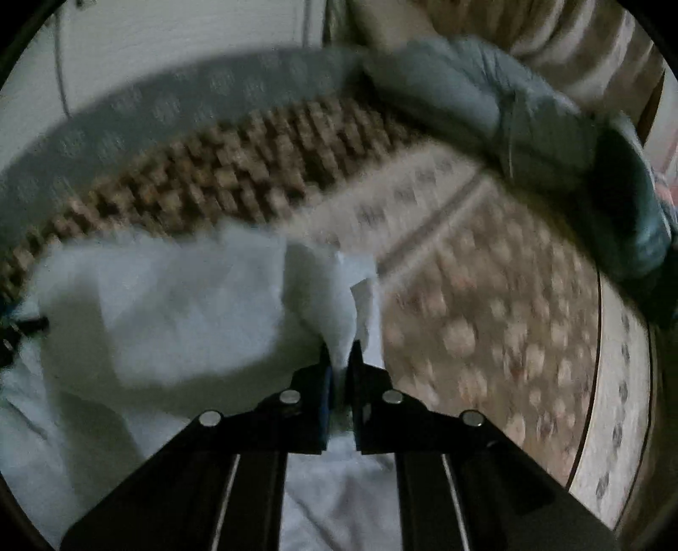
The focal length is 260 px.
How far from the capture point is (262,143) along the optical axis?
554mm

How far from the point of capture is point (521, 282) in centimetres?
36.4

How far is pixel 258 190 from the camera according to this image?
44.5cm

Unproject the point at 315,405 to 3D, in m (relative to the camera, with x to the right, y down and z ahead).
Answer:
(-0.008, 0.042, 0.079)

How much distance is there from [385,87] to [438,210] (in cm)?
60.4

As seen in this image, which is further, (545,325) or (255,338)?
(545,325)

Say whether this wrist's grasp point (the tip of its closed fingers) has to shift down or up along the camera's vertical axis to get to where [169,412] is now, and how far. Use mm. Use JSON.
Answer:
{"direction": "down", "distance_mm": 66}

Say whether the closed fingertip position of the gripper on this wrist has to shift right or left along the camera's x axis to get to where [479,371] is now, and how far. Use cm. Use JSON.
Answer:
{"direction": "right", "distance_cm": 17.0}

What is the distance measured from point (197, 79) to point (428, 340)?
827 mm

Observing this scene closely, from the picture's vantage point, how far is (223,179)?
1.503 feet

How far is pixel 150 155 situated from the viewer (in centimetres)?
49.6

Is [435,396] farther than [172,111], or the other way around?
[172,111]

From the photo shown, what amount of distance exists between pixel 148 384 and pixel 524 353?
16.96 inches

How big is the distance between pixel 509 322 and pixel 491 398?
12.2 cm

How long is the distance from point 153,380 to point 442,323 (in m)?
0.322

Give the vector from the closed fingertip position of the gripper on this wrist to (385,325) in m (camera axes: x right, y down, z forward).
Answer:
(0.054, 0.020, 0.182)

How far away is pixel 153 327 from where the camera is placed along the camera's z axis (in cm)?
18.2

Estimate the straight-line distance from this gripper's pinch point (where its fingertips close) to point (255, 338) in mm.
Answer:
89

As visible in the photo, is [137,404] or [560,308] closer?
[137,404]

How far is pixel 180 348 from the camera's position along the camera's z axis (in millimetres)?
176

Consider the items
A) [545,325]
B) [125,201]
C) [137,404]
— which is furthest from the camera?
[125,201]

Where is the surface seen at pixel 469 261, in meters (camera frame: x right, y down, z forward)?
(0.210, -0.027, 0.385)

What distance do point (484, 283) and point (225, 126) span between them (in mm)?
747

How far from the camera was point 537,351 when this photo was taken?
288mm

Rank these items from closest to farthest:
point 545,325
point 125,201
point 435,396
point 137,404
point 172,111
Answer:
point 137,404 → point 435,396 → point 545,325 → point 125,201 → point 172,111

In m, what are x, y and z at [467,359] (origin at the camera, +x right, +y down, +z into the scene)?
(0.157, 0.099, 0.283)

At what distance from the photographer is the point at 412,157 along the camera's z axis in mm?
584
